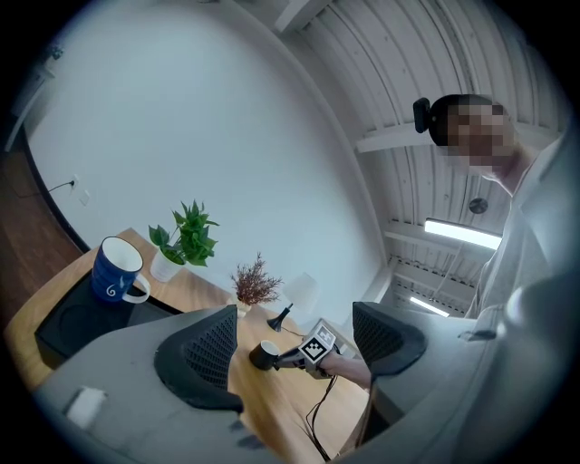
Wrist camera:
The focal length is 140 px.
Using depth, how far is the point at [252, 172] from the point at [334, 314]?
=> About 2.35 meters.
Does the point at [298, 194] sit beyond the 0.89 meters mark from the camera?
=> Yes.
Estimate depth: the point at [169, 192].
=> About 0.76 meters.
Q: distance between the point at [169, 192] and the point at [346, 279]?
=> About 2.32 meters.
